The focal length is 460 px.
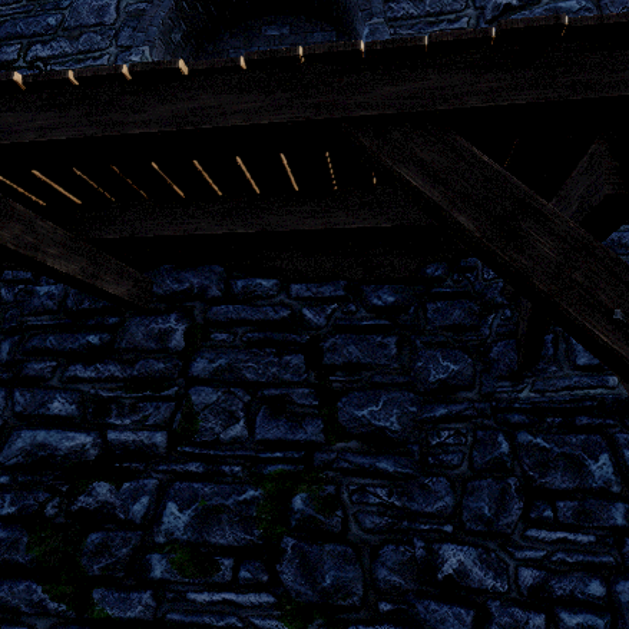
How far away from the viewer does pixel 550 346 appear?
383cm

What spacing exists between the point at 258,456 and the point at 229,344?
3.70 feet

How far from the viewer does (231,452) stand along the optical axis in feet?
14.0

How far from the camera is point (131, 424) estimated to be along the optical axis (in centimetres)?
448

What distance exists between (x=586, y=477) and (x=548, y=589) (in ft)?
2.93

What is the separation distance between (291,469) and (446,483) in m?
1.35

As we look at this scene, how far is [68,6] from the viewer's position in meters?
6.64

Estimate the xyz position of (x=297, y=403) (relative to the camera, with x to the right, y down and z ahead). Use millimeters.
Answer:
(-160, 848, 4365)

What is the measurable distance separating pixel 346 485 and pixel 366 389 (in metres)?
0.88

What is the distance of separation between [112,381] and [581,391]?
14.1 feet

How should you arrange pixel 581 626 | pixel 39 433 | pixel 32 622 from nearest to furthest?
1. pixel 581 626
2. pixel 32 622
3. pixel 39 433

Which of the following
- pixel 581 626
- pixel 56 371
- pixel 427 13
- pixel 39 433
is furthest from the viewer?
pixel 427 13

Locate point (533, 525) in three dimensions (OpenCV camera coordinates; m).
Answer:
(1.76, 1.70, 3.66)

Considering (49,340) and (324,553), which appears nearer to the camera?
(324,553)

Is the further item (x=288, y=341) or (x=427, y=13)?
(x=427, y=13)

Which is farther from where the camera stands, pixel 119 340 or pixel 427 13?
pixel 427 13

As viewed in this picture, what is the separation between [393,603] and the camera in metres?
3.68

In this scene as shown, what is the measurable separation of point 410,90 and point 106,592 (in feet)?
14.5

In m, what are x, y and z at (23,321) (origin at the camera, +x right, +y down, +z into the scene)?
(-3.20, 0.08, 5.14)

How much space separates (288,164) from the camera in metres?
3.25

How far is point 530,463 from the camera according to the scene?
12.4 ft

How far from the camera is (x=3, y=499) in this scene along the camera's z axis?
14.2 ft

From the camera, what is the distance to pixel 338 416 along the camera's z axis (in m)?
4.26
